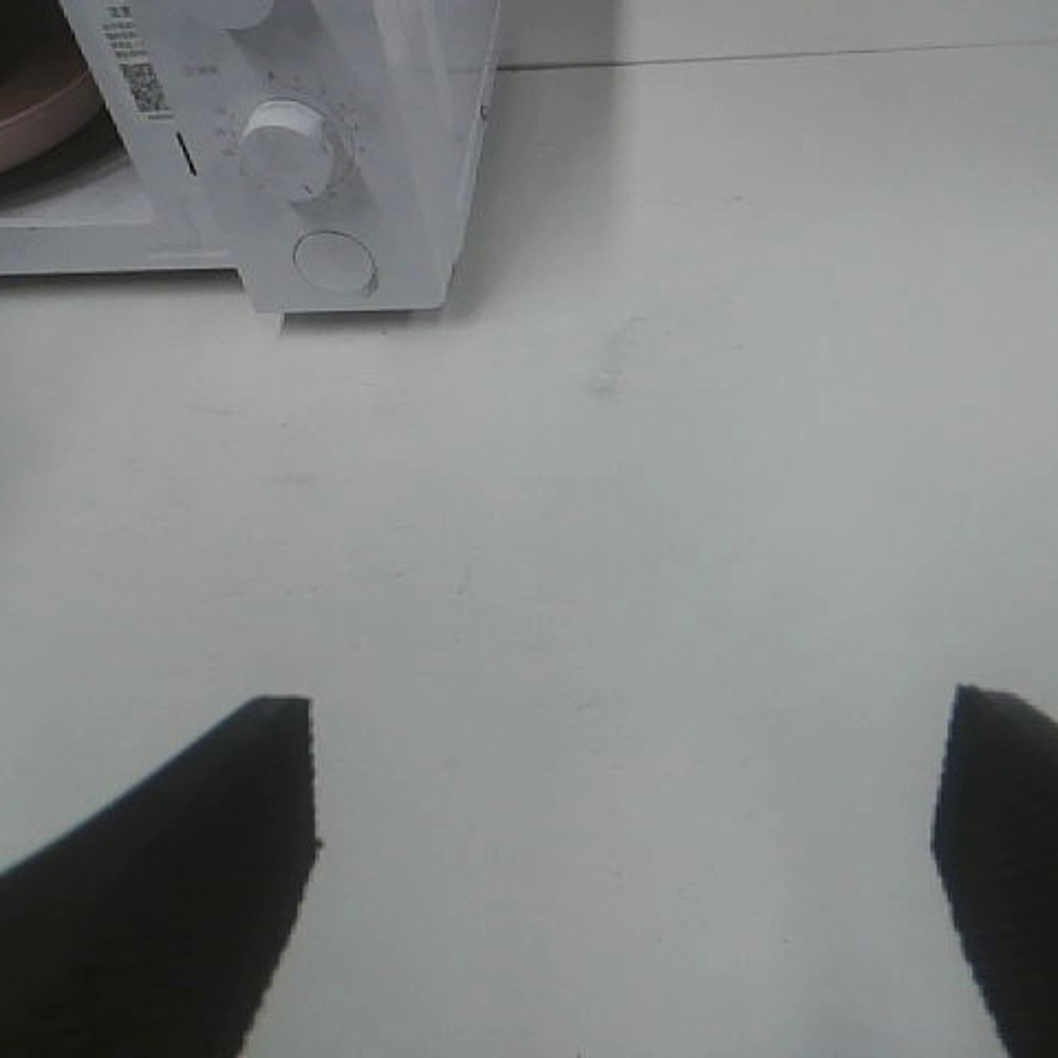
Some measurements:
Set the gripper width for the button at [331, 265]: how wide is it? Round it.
4 cm
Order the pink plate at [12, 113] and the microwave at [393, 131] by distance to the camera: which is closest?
the microwave
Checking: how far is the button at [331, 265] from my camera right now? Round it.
50 cm
